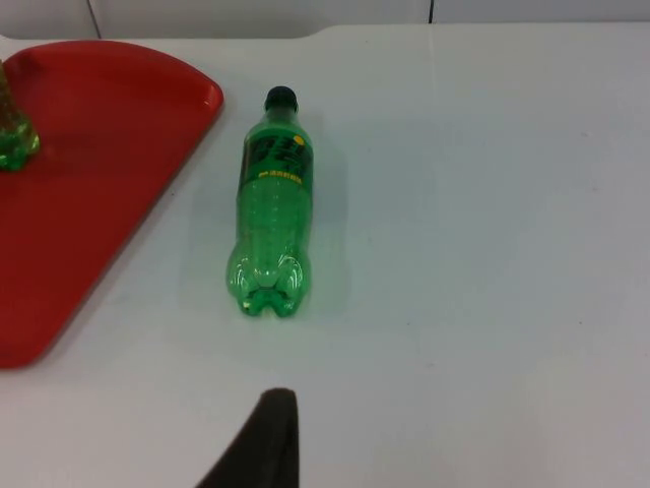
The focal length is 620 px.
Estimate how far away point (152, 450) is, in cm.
40.5
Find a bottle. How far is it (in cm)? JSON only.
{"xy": [269, 271], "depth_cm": 44.0}
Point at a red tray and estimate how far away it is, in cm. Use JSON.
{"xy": [120, 112], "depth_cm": 63.1}
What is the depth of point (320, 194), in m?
0.55
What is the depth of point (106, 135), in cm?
60.8
